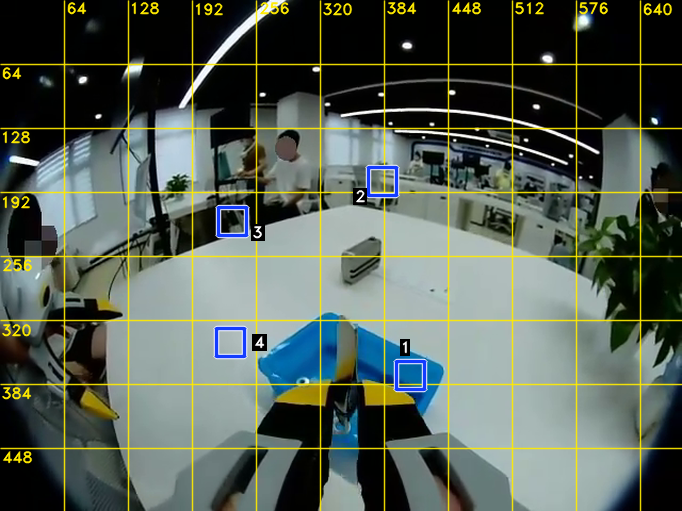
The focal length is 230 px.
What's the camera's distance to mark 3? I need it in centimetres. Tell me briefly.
214.9 cm from the camera.

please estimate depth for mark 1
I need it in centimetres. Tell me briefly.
The depth is 23.4 cm.

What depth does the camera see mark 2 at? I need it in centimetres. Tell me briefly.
I'd estimate 275.2 cm.

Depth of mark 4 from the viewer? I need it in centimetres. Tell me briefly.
Roughly 30.1 cm.

